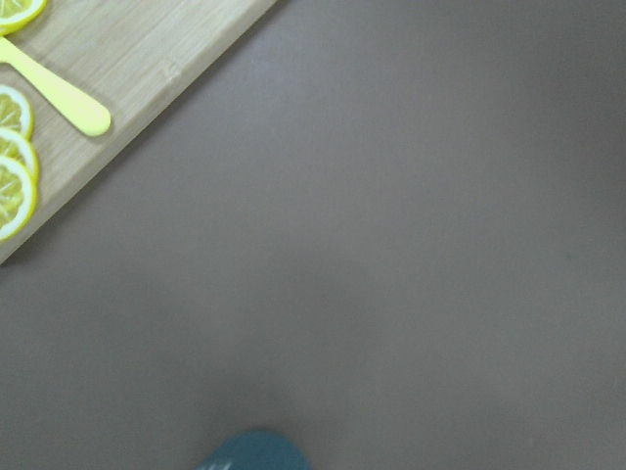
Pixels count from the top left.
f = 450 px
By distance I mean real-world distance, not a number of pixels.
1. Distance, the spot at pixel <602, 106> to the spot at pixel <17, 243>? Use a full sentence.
Measured in 3D, the distance from the spot at pixel <602, 106> to the spot at pixel <17, 243> is 412 millimeters.
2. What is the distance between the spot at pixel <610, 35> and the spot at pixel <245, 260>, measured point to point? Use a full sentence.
The spot at pixel <610, 35> and the spot at pixel <245, 260> sit about 297 millimeters from each other.
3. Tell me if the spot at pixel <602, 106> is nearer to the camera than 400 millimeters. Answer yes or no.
yes
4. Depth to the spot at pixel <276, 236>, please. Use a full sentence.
The range from the camera to the spot at pixel <276, 236> is 309 millimeters.
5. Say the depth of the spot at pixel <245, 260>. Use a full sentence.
Measured from the camera, the spot at pixel <245, 260> is 308 millimeters away.
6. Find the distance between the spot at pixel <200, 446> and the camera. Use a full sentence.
The camera's distance to the spot at pixel <200, 446> comes out to 292 millimeters.
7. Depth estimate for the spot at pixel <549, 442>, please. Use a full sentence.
Along the camera's viewing axis, the spot at pixel <549, 442> is 276 millimeters out.
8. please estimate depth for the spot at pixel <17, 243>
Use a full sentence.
The estimated depth of the spot at pixel <17, 243> from the camera is 314 millimeters.
